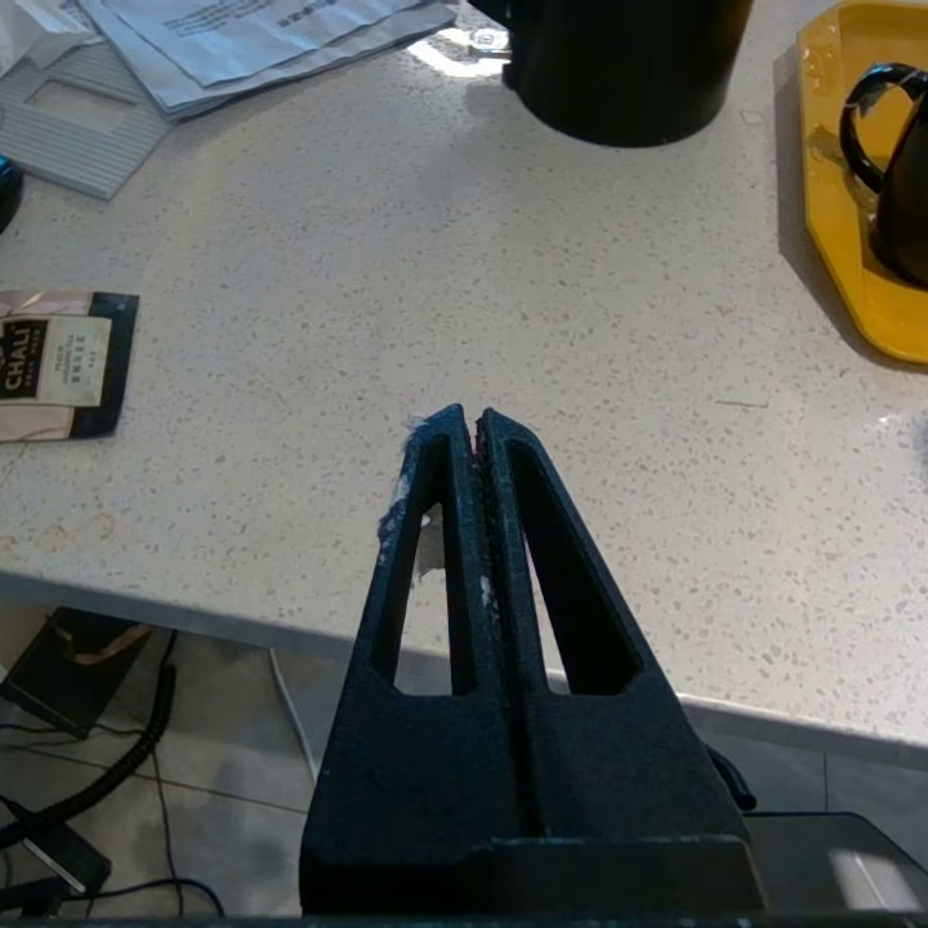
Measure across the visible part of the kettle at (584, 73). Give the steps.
Actual size ≈ 13.7 cm
Opposite edges: (503, 73), (730, 73)
Size in pixels = 730 − 503 = 227 px
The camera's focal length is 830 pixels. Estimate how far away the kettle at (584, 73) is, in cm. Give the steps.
Distance = focal length × actual size / size in pixels = 830 × 13.7 / 227 = 50.1 cm
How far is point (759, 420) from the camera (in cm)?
40.0
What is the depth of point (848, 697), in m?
0.33
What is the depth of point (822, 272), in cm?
44.9
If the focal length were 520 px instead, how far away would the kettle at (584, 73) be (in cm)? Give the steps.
Distance = focal length × actual size / size in pixels = 520 × 13.7 / 227 = 31.4 cm
